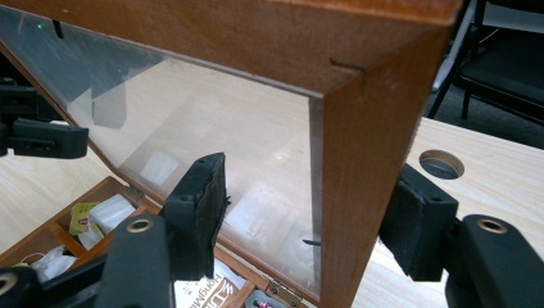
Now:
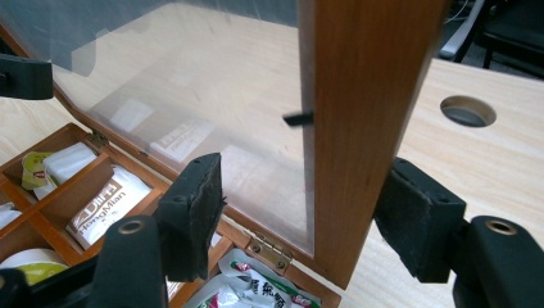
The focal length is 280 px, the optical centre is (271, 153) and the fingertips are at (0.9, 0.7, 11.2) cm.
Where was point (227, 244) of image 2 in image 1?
[251, 287]
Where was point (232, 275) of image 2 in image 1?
out of view
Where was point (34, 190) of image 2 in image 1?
[78, 236]
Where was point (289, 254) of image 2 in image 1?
[300, 295]
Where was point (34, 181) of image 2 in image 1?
[77, 228]
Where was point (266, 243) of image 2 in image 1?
[281, 285]
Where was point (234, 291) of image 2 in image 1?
out of view
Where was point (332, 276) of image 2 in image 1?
out of view
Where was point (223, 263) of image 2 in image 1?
[248, 302]
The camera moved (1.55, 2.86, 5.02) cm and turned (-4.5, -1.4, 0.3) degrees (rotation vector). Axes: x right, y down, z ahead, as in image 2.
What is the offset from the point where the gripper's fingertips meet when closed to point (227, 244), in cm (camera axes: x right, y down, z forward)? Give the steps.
Same point in image 1: (251, 287)
Lens distortion: small
With the camera's turn undone = (251, 287) rotated by (4.5, 1.4, -0.3) degrees = (259, 261)
Shift in x = 259 − 227 = 32 px
Pixels from centre = 259 − 271 = -12 px
Depth = (focal length × move right − pixels from centre × move ahead) / shift = (280 × 1.55 − (-12) × 5.02) / 32 = (434 − (-60.24)) / 32 = 494.24 / 32 = 15.4 cm
Right of the camera = (x − centre x) × depth / focal length = (227 − 271) × 15.4 / 280 = -2.4 cm
Down from the camera = (y − centre y) × depth / focal length = (244 − 153) × 15.4 / 280 = 5.0 cm
Offset = (right, down, depth) − fingertips = (-2.4, 5.0, 15.4) − (0.9, 0.7, 11.2) = (-3.3, 4.3, 4.2) cm
Between the fingers? no
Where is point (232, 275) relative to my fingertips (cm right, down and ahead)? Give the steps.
Same point in image 1: out of view, so can't triangulate
Depth by eye ≈ 15.2 cm
Right of the camera = (x − centre x) × depth / focal length = (232 − 271) × 15.2 / 280 = -2.1 cm
Down from the camera = (y − centre y) × depth / focal length = (275 − 153) × 15.2 / 280 = 6.6 cm
Offset = (right, down, depth) − fingertips = (-2.1, 6.6, 15.2) − (0.9, 0.7, 11.2) = (-3.0, 5.9, 4.0) cm
Between the fingers? no
